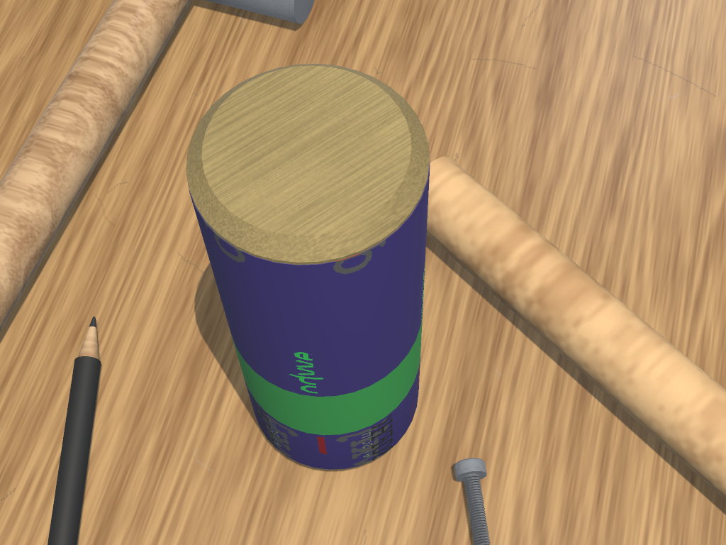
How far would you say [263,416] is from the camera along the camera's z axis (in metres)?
0.314

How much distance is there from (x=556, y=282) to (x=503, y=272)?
1.8 centimetres

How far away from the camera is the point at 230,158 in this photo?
22.8 cm

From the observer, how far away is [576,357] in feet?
1.093

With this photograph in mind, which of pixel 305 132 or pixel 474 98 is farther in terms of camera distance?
pixel 474 98

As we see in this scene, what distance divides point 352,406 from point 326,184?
8.4 cm

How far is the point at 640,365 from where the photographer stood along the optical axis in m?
0.321

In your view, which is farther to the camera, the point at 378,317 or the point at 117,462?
the point at 117,462

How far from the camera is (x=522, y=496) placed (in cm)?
32.7

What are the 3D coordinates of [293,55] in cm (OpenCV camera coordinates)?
(-2.7, -8.5, 41.7)

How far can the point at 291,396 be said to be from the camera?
0.927 ft

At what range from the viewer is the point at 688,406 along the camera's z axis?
31.4 centimetres

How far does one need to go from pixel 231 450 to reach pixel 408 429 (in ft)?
0.185

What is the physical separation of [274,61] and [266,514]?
0.591ft

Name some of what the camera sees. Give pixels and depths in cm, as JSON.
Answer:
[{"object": "can", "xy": [318, 254], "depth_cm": 21.9}]

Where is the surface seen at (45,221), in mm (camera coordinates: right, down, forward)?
(-107, -17, 359)

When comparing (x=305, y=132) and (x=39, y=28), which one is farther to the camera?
(x=39, y=28)

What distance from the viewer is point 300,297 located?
0.762 ft
